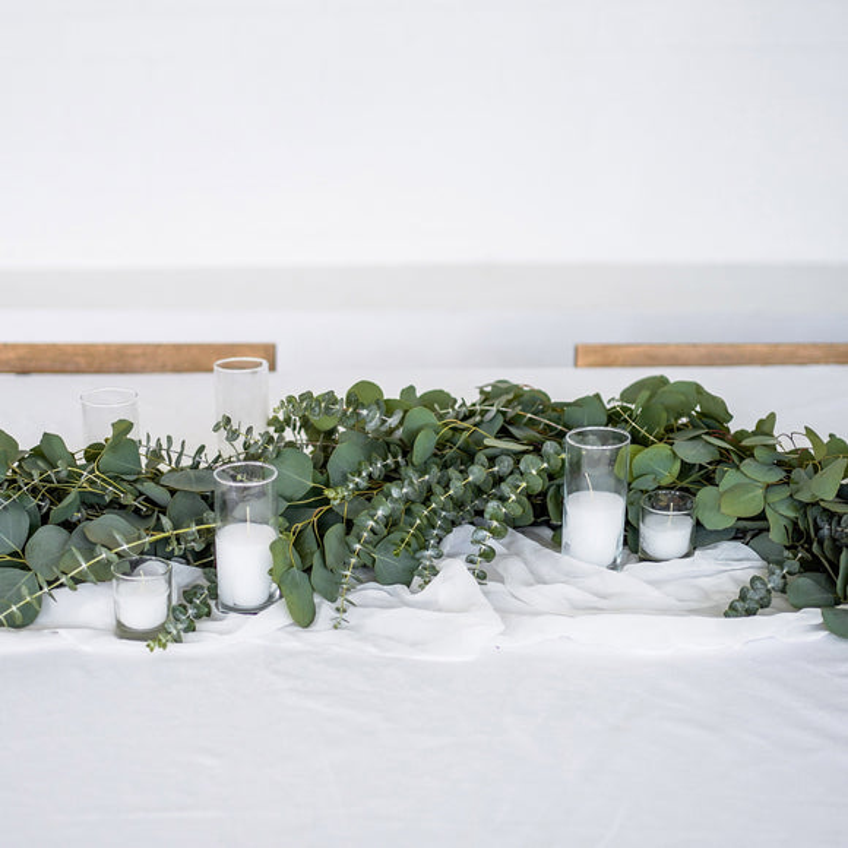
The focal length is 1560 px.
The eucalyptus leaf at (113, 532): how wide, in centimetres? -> Close to 4.1 centimetres.
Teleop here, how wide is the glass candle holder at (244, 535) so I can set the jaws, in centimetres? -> Just about 7.0 centimetres.
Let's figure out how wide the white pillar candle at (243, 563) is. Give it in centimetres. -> About 6.4 centimetres across.
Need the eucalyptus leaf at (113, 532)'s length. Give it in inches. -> I'd say 2.7 inches.
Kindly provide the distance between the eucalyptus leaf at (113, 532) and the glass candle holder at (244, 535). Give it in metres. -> I'd say 0.155 metres.
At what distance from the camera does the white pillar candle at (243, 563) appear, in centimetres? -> That's 182.5 centimetres.
